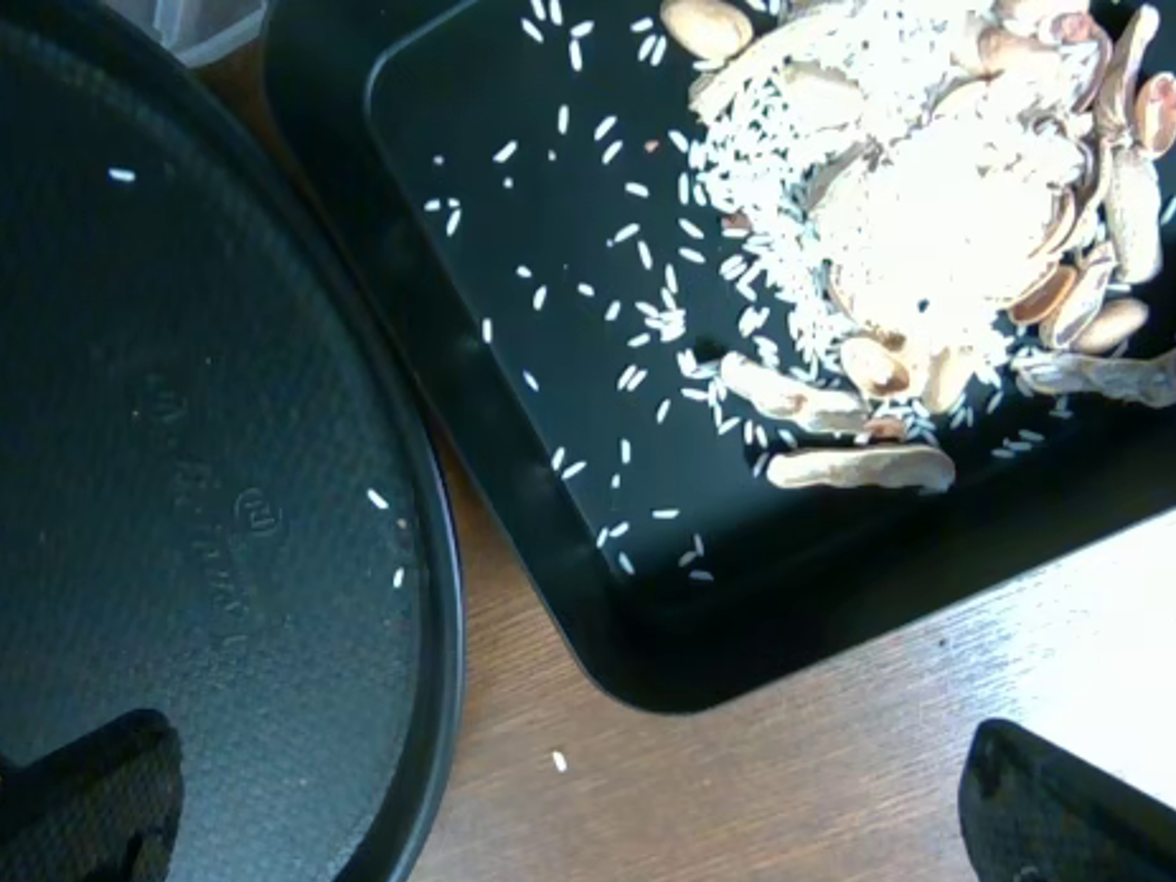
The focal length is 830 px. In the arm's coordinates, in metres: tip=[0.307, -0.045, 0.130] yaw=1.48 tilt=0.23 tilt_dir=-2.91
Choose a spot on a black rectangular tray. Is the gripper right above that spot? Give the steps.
Black rectangular tray: pixel (407, 80)
Spot straight below the gripper: (606, 482)
Error right in the picture ≈ -0.052 m
Error up in the picture ≈ 0.104 m
Picture right, in the arm's axes = (cos(yaw), sin(yaw)) = (cos(1.48), sin(1.48)) = (0.091, 0.996)
Picture up, in the arm's axes = (-sin(yaw), cos(yaw)) = (-0.996, 0.091)
Move = error right × picture right + error up × picture up = -0.052 × (0.091, 0.996) + 0.104 × (-0.996, 0.091) = (-0.108, -0.042) m
New position = tip + move = (0.307, -0.045) + (-0.108, -0.042) = (0.199, -0.087) m
Distance to move = √((-0.108)² + (-0.042)²) = 0.116 m
Lined up (within 0.02 m)? 0.116 ≥ 0.02, so no
